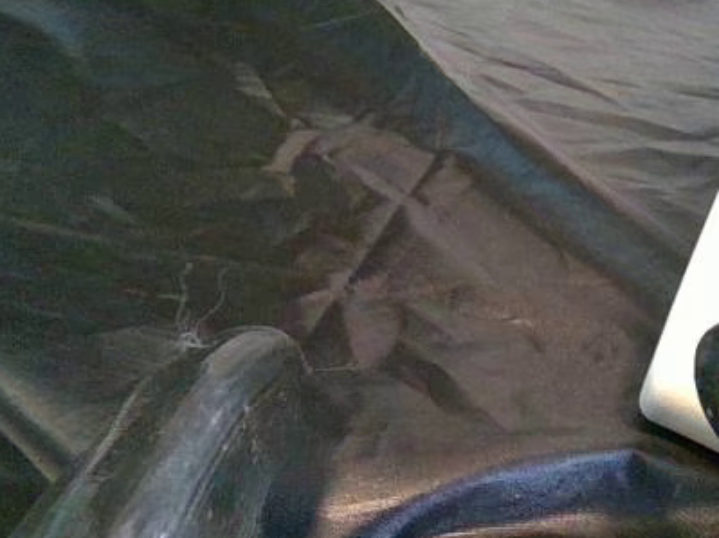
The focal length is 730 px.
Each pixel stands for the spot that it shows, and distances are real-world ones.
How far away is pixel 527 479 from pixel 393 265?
0.08m

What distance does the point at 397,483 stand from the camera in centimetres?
12.6

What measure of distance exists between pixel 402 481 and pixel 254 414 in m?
0.05

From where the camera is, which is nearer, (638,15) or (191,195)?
(191,195)

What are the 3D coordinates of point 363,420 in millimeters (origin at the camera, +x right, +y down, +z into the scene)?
(1, 29, 140)

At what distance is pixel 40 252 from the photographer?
197 millimetres

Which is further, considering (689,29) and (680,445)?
(689,29)

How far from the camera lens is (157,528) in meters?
0.06

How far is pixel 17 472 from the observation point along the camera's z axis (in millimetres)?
137

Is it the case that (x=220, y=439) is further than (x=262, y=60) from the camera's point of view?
No

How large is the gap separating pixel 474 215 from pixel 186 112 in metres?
0.12

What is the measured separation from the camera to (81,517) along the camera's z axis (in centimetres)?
6.4

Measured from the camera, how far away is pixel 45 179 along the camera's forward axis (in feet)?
0.77

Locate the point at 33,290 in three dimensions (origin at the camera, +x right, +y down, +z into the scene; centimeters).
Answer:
(-7.6, 0.5, 18.2)

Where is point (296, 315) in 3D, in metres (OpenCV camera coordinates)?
(-0.014, 0.011, 0.174)

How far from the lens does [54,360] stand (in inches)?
6.20

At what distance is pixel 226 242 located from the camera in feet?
0.66

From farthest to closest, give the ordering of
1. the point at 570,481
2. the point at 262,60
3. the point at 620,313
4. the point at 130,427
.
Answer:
the point at 262,60 → the point at 620,313 → the point at 570,481 → the point at 130,427

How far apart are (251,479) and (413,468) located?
0.06m

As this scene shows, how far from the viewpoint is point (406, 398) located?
14.6cm

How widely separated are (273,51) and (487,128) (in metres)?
0.12

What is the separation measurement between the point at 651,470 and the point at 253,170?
0.16 meters

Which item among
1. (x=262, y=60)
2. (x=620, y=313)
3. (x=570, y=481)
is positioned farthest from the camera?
(x=262, y=60)
